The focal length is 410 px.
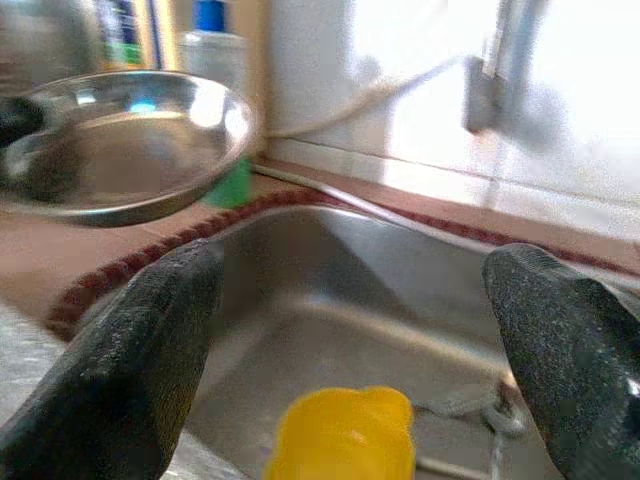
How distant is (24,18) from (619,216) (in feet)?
2.07

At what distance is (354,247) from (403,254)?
0.06m

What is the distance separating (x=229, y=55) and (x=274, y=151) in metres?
0.22

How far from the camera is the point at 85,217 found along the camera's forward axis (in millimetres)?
197

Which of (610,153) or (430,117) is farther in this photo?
(430,117)

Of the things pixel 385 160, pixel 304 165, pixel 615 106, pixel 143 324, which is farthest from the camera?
pixel 304 165

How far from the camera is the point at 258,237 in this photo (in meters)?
0.46

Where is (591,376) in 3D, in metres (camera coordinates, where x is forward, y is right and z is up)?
(0.063, 0.043, -0.022)

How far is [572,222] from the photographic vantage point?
0.43 meters

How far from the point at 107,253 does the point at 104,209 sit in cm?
16.5

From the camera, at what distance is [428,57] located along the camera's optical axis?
1.465ft

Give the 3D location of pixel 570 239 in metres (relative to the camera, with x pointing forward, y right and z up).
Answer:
(0.409, 0.258, -0.004)

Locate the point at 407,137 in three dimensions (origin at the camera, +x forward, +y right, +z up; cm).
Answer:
(49.2, 10.8, 12.0)

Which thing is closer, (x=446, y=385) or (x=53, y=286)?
(x=53, y=286)

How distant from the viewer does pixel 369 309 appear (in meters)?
0.49

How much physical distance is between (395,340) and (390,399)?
0.12 metres

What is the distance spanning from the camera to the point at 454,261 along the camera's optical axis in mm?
418

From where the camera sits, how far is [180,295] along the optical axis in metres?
0.07

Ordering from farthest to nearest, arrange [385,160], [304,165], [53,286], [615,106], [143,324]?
[304,165]
[385,160]
[615,106]
[53,286]
[143,324]

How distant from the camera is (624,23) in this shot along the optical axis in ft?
1.18

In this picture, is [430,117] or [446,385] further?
[430,117]

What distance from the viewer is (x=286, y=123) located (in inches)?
22.39

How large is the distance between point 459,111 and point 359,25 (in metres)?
0.16
